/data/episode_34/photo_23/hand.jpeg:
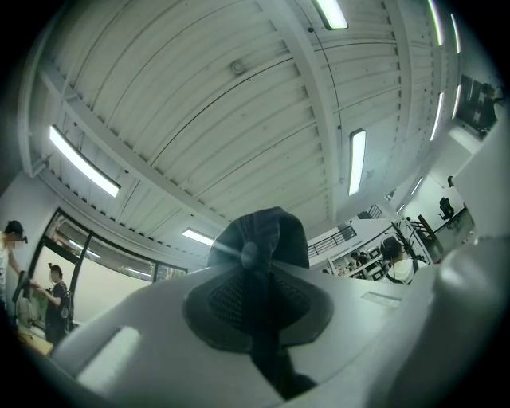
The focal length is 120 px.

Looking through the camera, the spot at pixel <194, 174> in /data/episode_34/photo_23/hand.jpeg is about 1.33 meters away.
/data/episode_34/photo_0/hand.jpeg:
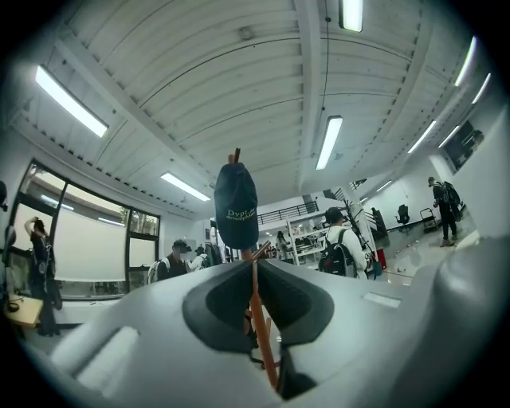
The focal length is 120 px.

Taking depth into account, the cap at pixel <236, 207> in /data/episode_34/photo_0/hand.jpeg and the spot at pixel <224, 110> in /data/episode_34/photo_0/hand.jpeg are 1.49 meters apart.
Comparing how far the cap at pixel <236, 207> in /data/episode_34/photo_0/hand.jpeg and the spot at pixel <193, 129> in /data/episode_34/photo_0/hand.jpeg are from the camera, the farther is the spot at pixel <193, 129> in /data/episode_34/photo_0/hand.jpeg.
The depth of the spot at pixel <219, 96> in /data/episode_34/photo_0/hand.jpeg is 1.04 meters.
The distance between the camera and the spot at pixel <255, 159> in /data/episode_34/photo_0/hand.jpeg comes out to 2.15 meters.
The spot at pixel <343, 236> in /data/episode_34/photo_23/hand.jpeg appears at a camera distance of 6.07 meters.
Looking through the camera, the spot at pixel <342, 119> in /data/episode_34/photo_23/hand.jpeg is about 1.11 meters away.
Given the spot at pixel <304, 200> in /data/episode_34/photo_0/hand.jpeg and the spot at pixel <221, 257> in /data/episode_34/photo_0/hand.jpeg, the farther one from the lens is the spot at pixel <304, 200> in /data/episode_34/photo_0/hand.jpeg.
